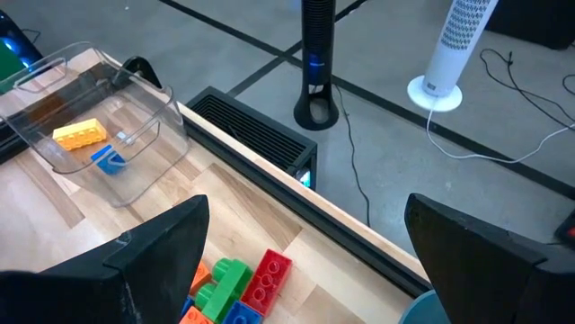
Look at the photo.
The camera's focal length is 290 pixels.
Q: After a horizontal flip of the picture, which one should I tell a viewer is the rightmost, the blue block seen at (112, 167) or the red block seen at (268, 279)?
A: the blue block
Q: Supposing the image were spun a quarter turn twice, would the blue block seen at (112, 167) lie to the left or right of the chunky green block seen at (216, 297)?
A: right
Q: Swiping the chunky green block seen at (216, 297) toward the gripper: left or right, from the camera's view?
A: right
